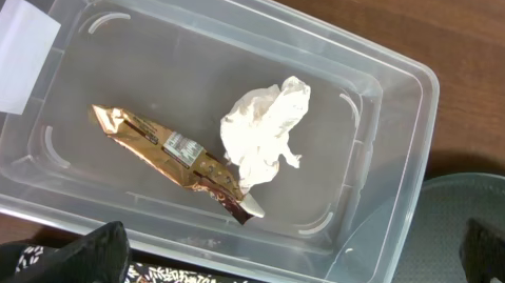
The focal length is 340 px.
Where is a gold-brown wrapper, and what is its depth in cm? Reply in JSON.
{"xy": [172, 153], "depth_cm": 29.6}
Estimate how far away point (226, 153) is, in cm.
30.6
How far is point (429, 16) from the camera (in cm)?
39.8
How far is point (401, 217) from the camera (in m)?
0.260
